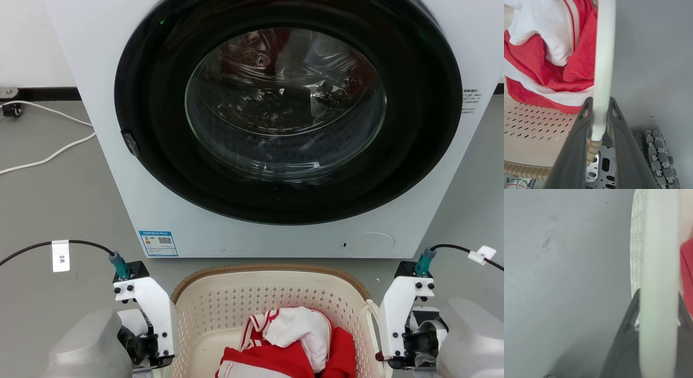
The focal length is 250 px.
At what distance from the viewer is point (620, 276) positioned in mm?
439

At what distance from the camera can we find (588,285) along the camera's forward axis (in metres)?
0.448

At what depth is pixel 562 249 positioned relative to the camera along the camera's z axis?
43.3cm

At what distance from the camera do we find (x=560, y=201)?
0.418m

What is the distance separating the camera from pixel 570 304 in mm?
456

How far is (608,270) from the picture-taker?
1.443ft

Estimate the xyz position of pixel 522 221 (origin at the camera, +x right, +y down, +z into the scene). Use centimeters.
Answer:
(-11.4, -9.7, 42.6)

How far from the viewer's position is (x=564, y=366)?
479mm

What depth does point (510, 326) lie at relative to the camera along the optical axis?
461mm

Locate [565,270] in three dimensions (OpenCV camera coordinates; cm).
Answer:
(-5.2, -2.2, 44.2)

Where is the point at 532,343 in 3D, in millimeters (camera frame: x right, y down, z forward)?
(-107, 102, 469)

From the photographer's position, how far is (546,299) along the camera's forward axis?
1.485ft
